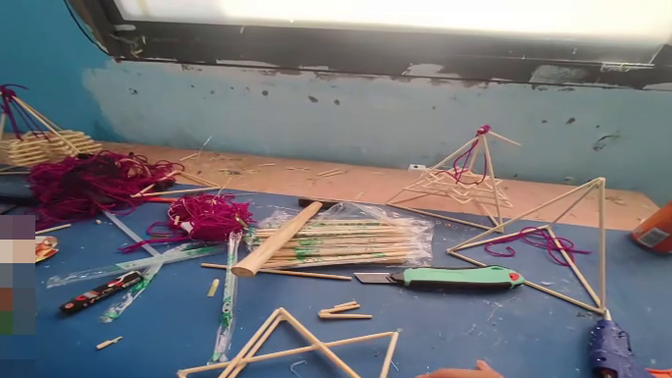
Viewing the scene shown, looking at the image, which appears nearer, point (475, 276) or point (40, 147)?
point (475, 276)

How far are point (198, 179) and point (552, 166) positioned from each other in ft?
2.376

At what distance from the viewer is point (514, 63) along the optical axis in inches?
22.79

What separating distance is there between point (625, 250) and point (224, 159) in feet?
2.465

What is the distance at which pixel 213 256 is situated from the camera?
0.400 m

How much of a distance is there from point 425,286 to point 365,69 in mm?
521

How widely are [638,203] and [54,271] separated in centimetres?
93.5

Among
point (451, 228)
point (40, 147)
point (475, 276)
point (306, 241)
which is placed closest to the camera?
point (475, 276)

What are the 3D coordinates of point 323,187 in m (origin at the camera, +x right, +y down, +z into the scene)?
(-0.023, 0.002, 0.595)

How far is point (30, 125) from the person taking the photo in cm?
62.2

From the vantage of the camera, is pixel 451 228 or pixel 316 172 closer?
pixel 451 228

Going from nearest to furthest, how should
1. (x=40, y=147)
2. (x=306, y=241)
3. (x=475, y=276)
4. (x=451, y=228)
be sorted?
(x=475, y=276) < (x=306, y=241) < (x=451, y=228) < (x=40, y=147)

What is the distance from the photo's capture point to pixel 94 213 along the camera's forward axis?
0.493m

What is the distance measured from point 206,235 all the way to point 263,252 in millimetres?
128

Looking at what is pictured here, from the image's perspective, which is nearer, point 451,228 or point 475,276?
point 475,276

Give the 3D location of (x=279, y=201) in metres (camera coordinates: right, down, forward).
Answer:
(-0.092, 0.031, 0.526)

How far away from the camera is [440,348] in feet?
0.877

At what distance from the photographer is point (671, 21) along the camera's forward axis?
49.9 cm

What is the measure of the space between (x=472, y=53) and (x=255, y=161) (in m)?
0.476

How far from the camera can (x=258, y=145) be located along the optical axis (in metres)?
0.762

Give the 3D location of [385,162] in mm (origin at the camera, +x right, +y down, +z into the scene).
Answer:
(113, -72, 727)

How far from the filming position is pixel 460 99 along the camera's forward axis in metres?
0.624

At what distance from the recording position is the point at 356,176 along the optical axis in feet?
2.125
